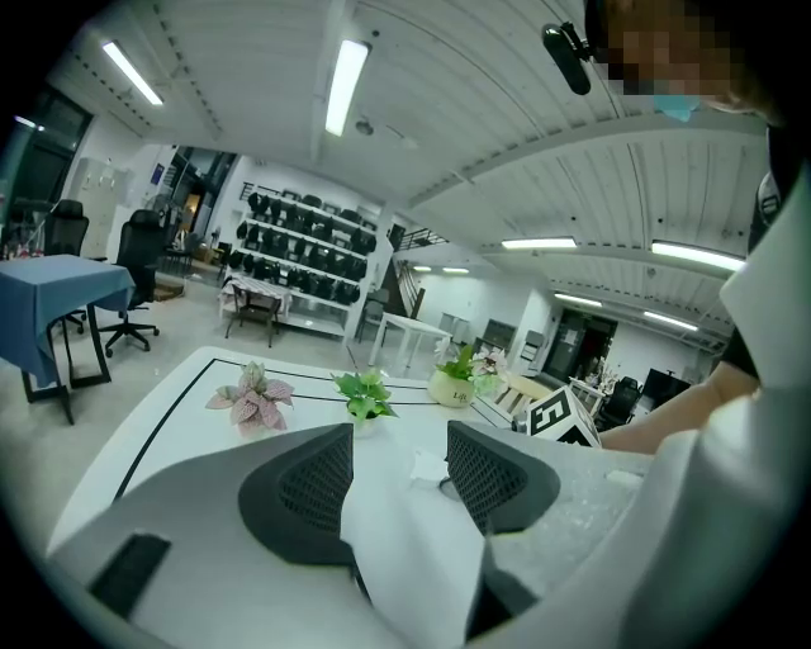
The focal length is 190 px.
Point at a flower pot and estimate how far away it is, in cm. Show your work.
Position in the image: (454, 393)
Opposite edges: (428, 383), (471, 399)
Apparent size = √((471 - 428)² + (399 - 383)²) = 46 px
True size ≈ 12.0 cm
Depth = focal length × true size / apparent size = 190 × 12.0 / 46 = 49.6 cm
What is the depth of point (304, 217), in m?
2.334
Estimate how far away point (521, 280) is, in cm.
442.0
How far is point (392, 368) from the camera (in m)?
2.805
